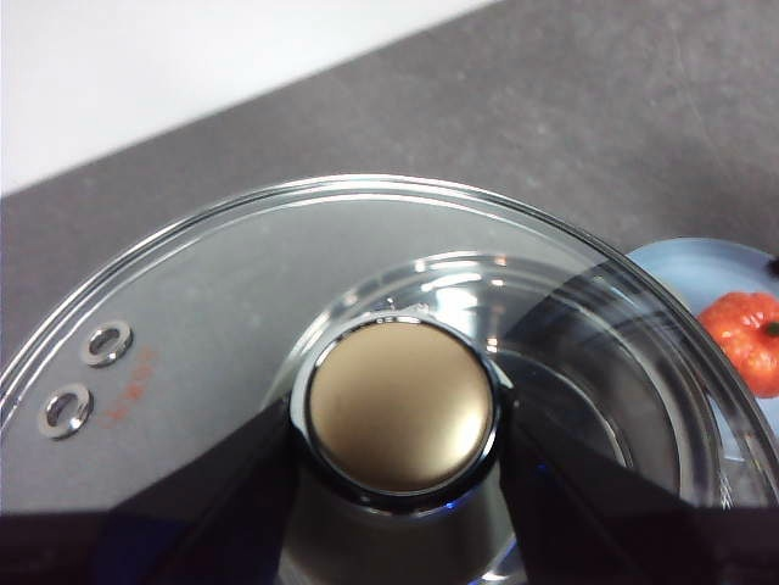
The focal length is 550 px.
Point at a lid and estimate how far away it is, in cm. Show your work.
Location: (201, 326)
Edges: (26, 345), (708, 339)
Size in pixels = sqrt((708 - 26)^2 + (345 - 339)^2) = 682 px
True size ≈ 20.0 cm
Distance = focal length * true size / size in pixels = 550 * 20.0 / 682 = 16.1 cm
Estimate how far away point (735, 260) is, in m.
0.50
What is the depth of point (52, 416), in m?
0.16
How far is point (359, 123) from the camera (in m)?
0.69
